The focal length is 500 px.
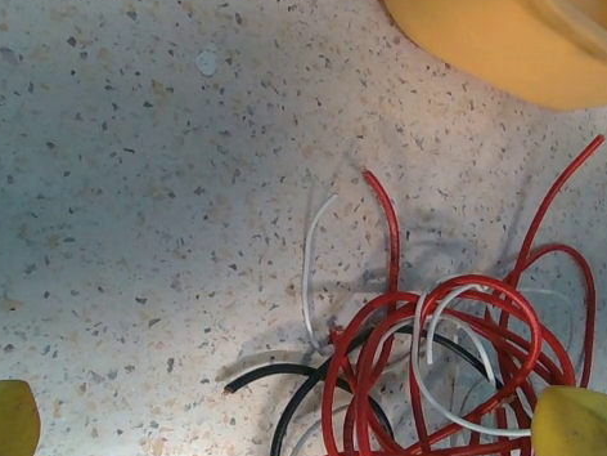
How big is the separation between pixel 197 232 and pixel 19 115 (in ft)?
0.19

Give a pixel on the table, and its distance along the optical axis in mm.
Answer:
(57,114), 133 mm

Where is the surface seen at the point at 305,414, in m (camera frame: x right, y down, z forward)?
(0.001, 0.065, 0.175)

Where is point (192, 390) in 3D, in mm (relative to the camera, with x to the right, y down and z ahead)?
(-34, 50, 153)

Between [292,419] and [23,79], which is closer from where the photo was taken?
[23,79]

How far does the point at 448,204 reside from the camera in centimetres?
21.4

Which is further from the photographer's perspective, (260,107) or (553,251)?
(553,251)

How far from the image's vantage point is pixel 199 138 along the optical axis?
0.510 feet

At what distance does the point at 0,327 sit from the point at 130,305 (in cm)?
3.4

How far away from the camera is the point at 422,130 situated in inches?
8.14

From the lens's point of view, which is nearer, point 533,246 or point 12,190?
point 12,190

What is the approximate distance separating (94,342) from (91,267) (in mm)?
21

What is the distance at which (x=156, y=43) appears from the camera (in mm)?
148

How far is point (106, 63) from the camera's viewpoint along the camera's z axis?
14.0cm

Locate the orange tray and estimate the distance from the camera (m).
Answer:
(468, 9), 0.164 m

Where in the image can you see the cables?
[394, 240]

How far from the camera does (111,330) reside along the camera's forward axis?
14.0 cm

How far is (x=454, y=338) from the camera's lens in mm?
212

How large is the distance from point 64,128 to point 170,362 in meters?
0.07

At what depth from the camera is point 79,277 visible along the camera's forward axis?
0.14m
